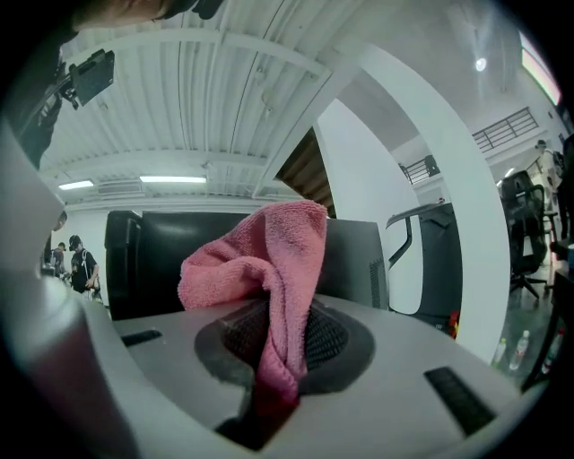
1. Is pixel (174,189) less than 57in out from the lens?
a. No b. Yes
a. No
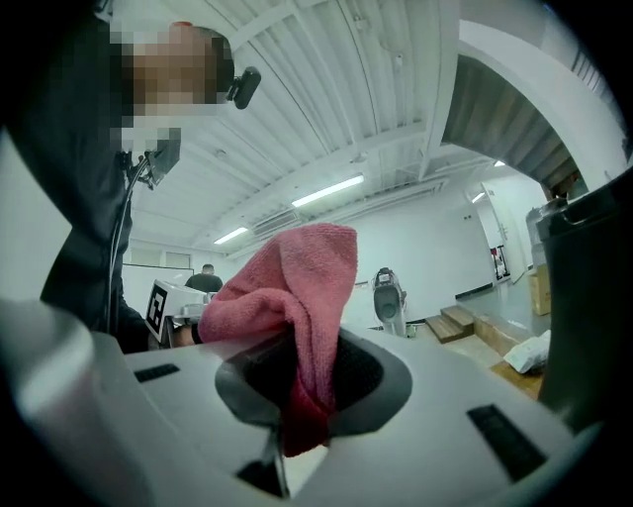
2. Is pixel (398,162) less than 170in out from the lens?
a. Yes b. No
a. Yes
